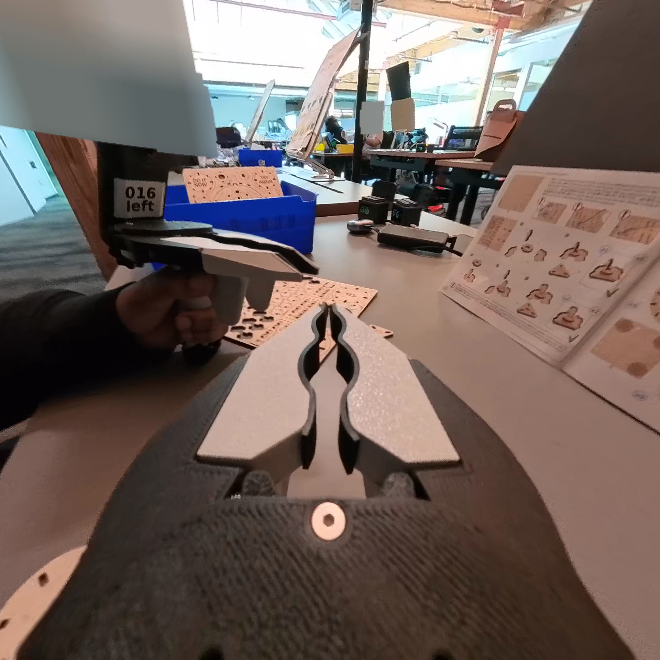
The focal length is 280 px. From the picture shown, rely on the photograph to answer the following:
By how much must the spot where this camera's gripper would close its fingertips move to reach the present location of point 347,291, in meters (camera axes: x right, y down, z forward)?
(0.024, -0.040, 0.237)

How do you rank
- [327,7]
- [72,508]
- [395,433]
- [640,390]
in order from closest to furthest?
[395,433]
[72,508]
[640,390]
[327,7]

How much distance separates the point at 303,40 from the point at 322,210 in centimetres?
607.6

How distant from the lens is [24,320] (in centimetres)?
22.8

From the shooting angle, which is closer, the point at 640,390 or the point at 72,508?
the point at 72,508

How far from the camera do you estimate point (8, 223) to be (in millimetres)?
3411

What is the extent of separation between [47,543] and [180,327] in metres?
0.14

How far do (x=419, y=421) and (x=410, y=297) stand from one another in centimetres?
33.0

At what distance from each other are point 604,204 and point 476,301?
0.14 meters

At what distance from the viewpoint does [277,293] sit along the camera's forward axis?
38.7 centimetres

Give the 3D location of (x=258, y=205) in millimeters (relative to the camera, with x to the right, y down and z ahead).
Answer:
(-112, -195, 432)

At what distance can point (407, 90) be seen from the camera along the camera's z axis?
2.25 meters

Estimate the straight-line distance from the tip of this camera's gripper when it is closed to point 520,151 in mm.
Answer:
357

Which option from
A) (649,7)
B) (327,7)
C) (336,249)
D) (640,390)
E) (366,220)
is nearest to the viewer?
(640,390)

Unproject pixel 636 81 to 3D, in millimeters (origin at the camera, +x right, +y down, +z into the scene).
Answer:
(281, -227, 253)

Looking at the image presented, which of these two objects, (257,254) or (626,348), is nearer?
(257,254)

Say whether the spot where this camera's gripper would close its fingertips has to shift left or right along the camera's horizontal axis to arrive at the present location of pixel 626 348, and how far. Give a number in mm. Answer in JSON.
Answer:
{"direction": "right", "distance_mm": 241}

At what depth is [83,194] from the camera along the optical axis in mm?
1432

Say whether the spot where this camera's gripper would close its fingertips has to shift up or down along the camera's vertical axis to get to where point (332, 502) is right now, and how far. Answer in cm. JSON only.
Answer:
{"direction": "down", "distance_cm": 4.7}

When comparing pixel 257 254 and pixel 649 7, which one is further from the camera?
pixel 649 7

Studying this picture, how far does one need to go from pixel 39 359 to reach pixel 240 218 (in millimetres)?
303

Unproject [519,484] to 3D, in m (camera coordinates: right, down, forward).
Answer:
(0.041, 0.033, 0.059)

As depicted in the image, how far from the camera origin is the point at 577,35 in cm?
30.8

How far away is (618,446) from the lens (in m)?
0.20

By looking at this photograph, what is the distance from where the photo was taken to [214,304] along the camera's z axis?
0.20m

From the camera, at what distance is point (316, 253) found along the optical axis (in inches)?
20.85

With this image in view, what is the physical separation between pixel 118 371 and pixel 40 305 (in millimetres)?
80
